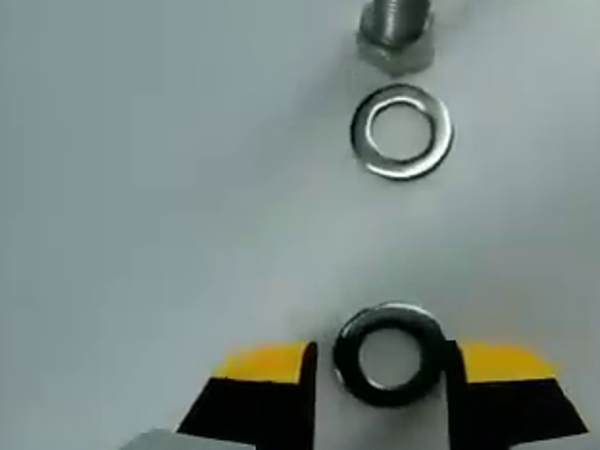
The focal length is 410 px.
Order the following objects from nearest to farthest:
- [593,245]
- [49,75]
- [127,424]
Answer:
[593,245]
[127,424]
[49,75]

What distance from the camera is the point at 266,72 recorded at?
0.153 metres

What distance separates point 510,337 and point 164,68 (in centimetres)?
17.3

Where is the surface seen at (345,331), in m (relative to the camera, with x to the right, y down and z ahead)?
(0.014, 0.036, 0.132)

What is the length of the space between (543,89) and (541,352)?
10.1cm

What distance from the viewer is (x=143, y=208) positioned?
0.504 feet

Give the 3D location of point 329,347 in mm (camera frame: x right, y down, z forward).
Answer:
(9, 42, 134)

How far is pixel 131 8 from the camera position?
6.78 inches

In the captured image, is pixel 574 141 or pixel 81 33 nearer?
pixel 574 141

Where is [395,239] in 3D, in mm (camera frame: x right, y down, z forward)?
(32, 5, 135)

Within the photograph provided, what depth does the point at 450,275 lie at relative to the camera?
0.130 m

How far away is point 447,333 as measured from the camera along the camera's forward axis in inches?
5.03

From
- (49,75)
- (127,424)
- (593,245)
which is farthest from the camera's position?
(49,75)

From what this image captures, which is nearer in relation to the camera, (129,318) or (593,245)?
(593,245)

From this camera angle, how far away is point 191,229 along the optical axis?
14.9cm

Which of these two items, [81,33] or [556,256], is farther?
[81,33]

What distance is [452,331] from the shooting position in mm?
127

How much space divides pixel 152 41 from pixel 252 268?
0.112 m

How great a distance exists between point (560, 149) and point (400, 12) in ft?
0.259

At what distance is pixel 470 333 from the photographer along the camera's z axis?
12.6 cm

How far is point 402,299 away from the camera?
13.2 centimetres

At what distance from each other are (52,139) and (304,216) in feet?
0.428

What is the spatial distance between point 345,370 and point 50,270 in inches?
5.21
